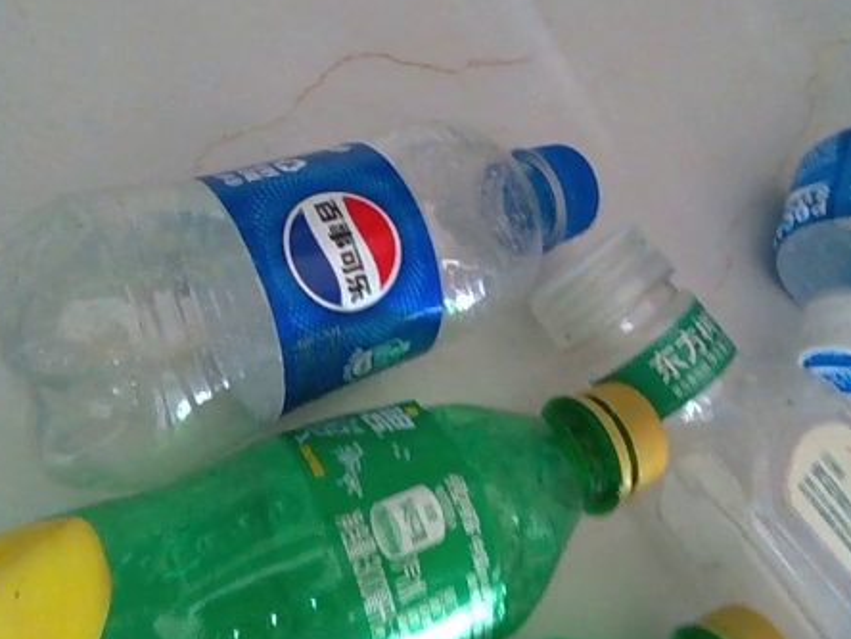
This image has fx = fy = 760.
How far left or right should I steer the arm to line up with the green bottle near column 301, row 584? Answer in centimeters. Tell me briefly.

Approximately 3.1 centimetres to the left.

vertical distance from gripper axis to the yellow cap near column 740, row 626 (tool frame)? Answer in centimeters. Tell me briefly.

9.6 centimetres down in the wrist view.

How far does the yellow cap near column 740, row 626 sit to either side of the jaws? Answer in centimeters. Tell me briefly.

Approximately 7.0 centimetres to the right.

Looking through the gripper camera, what's the vertical distance between the gripper's aim line and the green bottle near column 301, row 584? Answer in centimeters. Answer in a sentence.

Shift 3.6 centimetres down to line up.

How far ahead of the fingertips, along the gripper's axis, is the green bottle near column 301, row 584? Answer in centimeters. Tell me briefly.

Roughly 2.8 centimetres ahead of the tips.

How far to go forward till I'm level with the yellow cap near column 740, row 626? Answer in centimeters. Tell me briefly.

6.8 centimetres from the fingertips.

